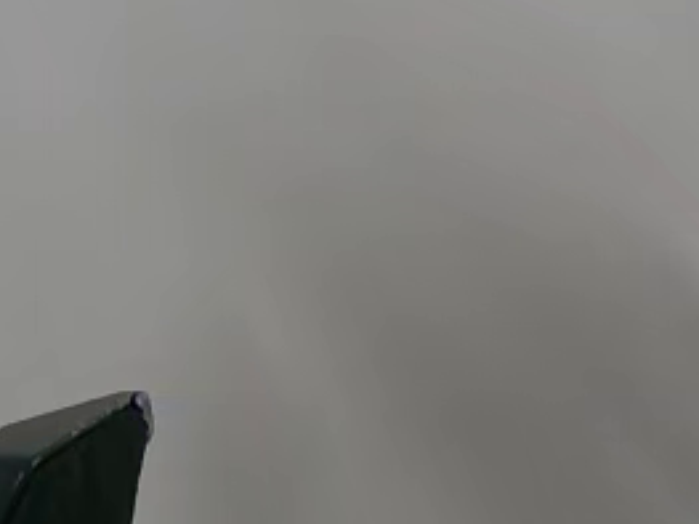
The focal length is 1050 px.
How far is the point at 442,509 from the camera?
0.15 meters

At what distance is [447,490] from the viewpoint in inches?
6.07

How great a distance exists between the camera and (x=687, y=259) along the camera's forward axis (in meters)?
0.16

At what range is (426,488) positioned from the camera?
0.509ft

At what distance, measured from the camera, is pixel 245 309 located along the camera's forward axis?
0.18m

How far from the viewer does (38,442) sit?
8.0cm
